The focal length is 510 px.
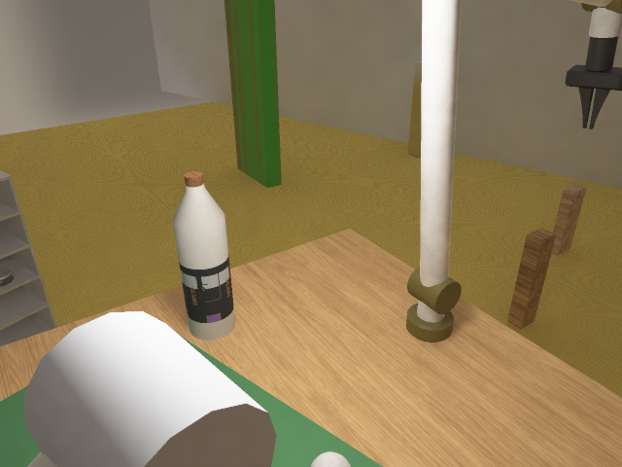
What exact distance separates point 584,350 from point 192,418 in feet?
6.579

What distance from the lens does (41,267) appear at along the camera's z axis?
2.440m

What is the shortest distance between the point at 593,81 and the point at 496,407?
61.2cm

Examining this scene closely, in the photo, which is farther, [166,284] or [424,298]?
[166,284]

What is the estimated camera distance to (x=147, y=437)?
0.236 metres

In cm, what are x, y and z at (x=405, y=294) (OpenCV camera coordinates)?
(19.9, 12.8, 106.5)

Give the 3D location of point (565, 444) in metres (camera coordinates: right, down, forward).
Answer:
(0.368, 0.305, 0.735)

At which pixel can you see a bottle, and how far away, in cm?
(204,261), 86.1 cm

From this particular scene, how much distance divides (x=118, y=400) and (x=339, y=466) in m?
0.461

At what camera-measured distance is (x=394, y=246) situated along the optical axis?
2.589m

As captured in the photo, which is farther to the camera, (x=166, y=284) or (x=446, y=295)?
(x=166, y=284)

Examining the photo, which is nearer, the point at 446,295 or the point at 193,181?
the point at 193,181

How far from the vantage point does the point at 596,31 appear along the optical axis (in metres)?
0.895

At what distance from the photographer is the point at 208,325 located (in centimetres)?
92.5

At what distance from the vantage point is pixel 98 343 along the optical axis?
0.289 m

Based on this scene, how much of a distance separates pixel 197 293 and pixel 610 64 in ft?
2.779

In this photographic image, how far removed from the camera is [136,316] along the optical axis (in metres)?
0.322

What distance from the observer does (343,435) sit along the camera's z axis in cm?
75.2
